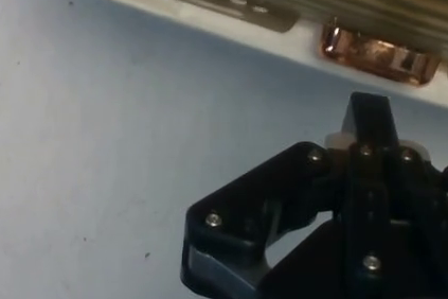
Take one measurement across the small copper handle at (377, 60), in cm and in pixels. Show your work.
Physical size ≈ 1.3 cm
Edges: (373, 75), (383, 40)
Apparent size = √((383 − 373)² + (75 − 40)²) = 36 px
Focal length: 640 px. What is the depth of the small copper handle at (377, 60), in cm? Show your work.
Depth = focal length × physical size / apparent size = 640 × 1.3 / 36 = 23.1 cm
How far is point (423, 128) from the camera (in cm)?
39.2
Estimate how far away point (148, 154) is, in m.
0.39
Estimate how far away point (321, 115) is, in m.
0.39
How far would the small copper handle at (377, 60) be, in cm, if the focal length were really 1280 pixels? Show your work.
Depth = focal length × physical size / apparent size = 1280 × 1.3 / 36 = 46.2 cm
